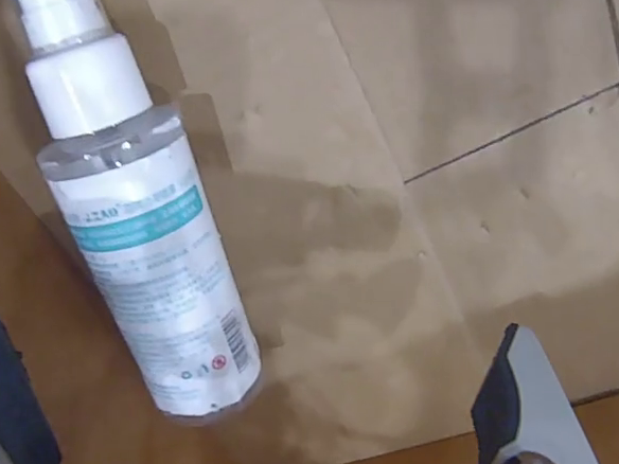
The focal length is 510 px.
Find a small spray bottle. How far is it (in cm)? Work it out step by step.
Position in the image: (119, 170)
Endpoints: (51, 189), (188, 142)
Size in the image = sqrt((188 - 51)^2 + (189 - 142)^2) = 145 px
Real size ≈ 3.7 cm
Distance = focal length * real size / size in the image = 510 * 3.7 / 145 = 13.0 cm
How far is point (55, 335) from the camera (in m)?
0.168
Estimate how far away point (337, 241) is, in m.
0.166
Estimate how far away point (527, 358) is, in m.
0.111
